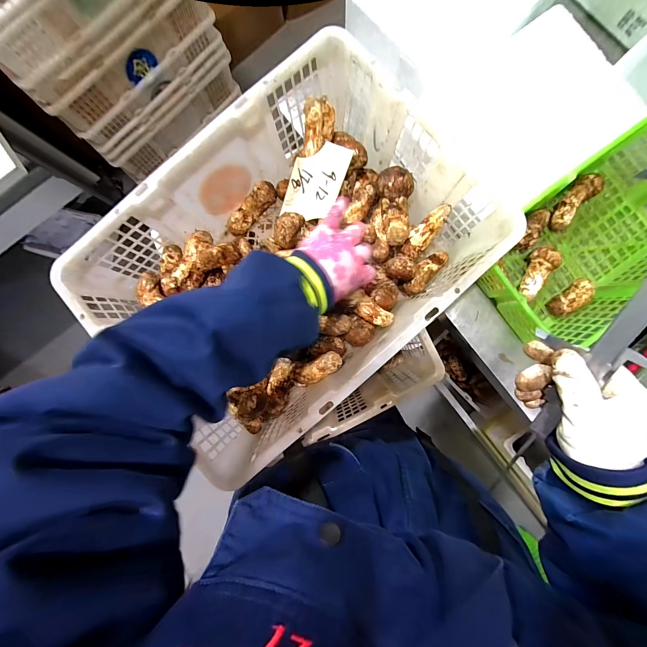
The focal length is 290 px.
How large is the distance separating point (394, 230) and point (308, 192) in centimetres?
14.6

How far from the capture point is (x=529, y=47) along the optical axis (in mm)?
477

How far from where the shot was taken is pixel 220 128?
0.357 meters

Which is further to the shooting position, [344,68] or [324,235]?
[344,68]

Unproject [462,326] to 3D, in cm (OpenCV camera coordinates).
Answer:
(25.5, 0.5, 52.8)

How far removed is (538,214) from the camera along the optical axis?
1.589 ft

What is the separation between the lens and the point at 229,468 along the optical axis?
35.4cm

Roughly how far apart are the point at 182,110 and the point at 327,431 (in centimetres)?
101.5

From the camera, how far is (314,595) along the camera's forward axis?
0.137 metres

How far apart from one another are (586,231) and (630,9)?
0.355m

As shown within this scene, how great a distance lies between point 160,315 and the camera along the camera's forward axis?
0.230 m

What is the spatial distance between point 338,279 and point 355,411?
295 millimetres

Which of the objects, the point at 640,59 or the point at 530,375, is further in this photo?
the point at 640,59

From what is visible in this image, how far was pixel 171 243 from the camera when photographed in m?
0.445

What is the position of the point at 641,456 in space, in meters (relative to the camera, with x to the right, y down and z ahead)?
(0.245, 0.102, 0.222)

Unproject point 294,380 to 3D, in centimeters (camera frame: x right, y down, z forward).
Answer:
(-4.4, 8.7, 44.2)

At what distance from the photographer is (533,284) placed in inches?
18.96

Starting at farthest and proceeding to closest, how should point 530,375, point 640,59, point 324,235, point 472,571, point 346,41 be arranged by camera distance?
1. point 640,59
2. point 346,41
3. point 324,235
4. point 530,375
5. point 472,571

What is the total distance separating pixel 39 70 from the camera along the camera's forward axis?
0.601m

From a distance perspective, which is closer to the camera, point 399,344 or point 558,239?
point 399,344

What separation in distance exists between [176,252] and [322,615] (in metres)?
0.450

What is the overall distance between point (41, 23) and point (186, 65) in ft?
1.032

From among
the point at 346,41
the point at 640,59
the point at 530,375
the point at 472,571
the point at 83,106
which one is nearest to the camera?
the point at 472,571
